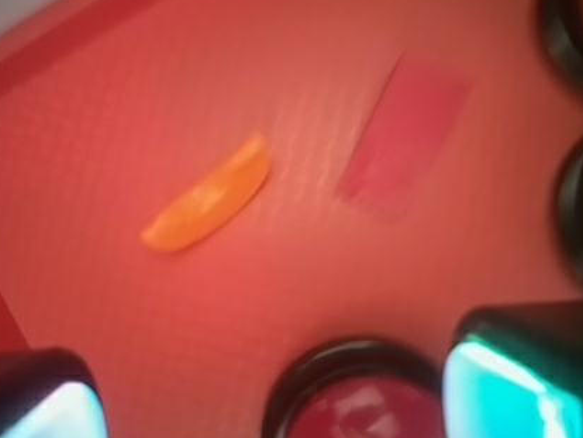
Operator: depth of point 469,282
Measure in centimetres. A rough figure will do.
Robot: 20 cm
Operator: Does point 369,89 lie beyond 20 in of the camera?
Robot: nope
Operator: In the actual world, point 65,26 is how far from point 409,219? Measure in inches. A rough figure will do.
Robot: 7 in
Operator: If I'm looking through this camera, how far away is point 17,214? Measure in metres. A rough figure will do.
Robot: 0.19 m
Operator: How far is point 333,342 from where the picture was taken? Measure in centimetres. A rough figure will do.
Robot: 19 cm
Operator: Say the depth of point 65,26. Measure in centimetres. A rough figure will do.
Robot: 19 cm
